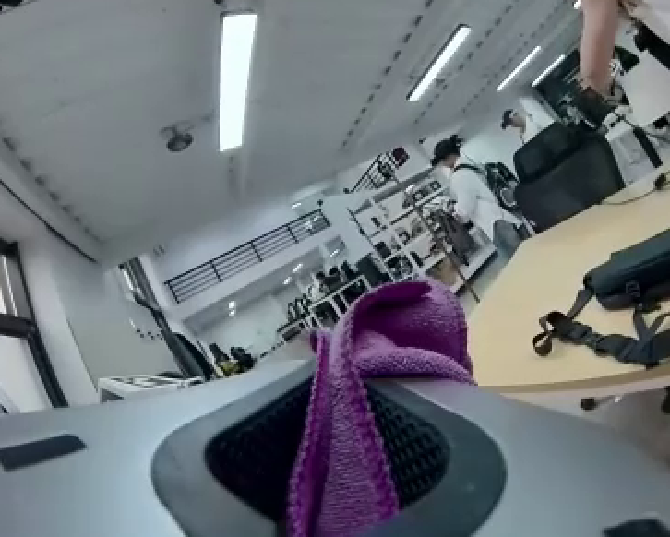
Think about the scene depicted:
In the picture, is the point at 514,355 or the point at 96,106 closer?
the point at 514,355

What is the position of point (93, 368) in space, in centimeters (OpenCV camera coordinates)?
(-171.1, 76.1, 161.2)

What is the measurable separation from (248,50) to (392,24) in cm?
178.0

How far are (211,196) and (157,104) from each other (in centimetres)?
166.5

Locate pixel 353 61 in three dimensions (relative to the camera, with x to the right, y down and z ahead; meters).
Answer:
(0.188, -2.139, 2.427)

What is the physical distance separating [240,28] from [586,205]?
1.992 meters

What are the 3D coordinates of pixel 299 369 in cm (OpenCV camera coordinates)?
(-1.2, 3.6, 9.8)

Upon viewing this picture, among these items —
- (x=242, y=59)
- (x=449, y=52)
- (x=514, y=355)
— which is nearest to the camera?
(x=514, y=355)

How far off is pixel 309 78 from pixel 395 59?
1.201 meters

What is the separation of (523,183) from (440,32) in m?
2.451

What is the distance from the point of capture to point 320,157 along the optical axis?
3.974 meters

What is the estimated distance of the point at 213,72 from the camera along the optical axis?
67.97 inches

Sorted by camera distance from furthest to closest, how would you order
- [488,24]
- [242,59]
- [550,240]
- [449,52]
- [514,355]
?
1. [488,24]
2. [449,52]
3. [242,59]
4. [550,240]
5. [514,355]

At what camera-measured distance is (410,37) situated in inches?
95.03

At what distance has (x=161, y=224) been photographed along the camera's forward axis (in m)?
3.107

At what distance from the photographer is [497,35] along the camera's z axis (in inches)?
117.99

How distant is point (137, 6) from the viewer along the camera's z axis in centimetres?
96.3

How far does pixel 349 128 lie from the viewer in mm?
3653

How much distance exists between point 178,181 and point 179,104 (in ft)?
3.447

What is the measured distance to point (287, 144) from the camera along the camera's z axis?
10.538ft

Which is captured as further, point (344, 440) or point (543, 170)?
point (543, 170)

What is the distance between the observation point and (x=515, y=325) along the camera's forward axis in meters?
0.673

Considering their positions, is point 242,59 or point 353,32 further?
point 353,32
